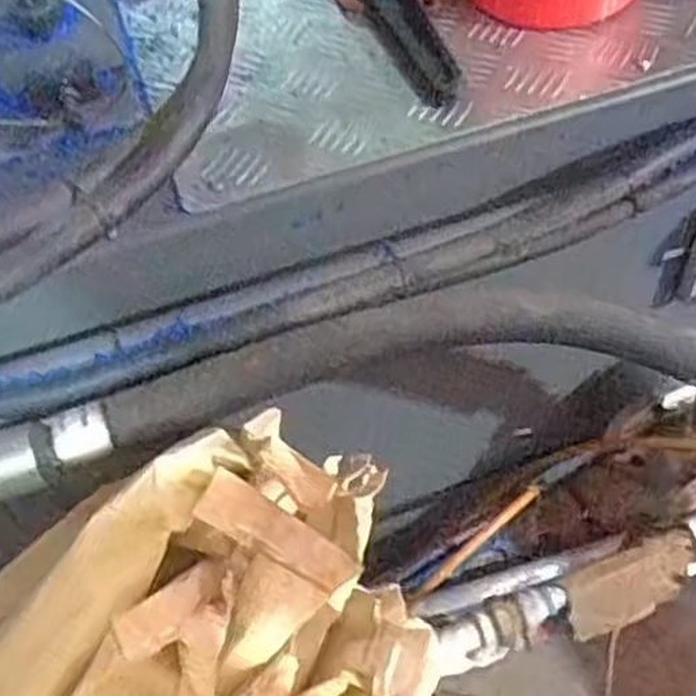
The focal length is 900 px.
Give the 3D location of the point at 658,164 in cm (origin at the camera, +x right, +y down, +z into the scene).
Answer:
(25.0, -14.7, 70.3)

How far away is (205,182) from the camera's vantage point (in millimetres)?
694

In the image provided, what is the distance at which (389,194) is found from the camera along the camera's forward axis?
28.14 inches

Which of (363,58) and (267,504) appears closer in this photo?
(267,504)

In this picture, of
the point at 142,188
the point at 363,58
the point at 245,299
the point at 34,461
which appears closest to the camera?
the point at 142,188

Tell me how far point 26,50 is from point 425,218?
34.4cm

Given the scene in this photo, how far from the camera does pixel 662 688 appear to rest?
126.0cm

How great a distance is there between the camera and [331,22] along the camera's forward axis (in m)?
0.796

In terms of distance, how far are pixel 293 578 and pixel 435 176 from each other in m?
0.338

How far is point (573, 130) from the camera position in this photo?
2.402ft

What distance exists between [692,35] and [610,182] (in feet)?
0.564

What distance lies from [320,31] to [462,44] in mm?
131

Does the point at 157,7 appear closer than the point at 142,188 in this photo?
No

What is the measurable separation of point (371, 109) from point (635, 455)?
24.98 inches

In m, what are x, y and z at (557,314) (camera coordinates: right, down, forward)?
(0.165, -0.026, 0.698)

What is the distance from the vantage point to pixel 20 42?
70.8cm

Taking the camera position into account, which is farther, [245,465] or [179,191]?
[179,191]

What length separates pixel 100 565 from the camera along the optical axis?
513 mm

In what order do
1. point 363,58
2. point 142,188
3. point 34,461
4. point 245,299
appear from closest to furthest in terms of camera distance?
point 142,188 < point 34,461 < point 245,299 < point 363,58

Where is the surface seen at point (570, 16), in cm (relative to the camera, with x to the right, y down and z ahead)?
(22.9, -34.1, 89.5)

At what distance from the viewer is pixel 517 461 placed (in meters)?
1.220

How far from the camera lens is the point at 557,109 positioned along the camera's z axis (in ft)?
2.366

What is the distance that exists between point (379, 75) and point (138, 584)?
45.2cm
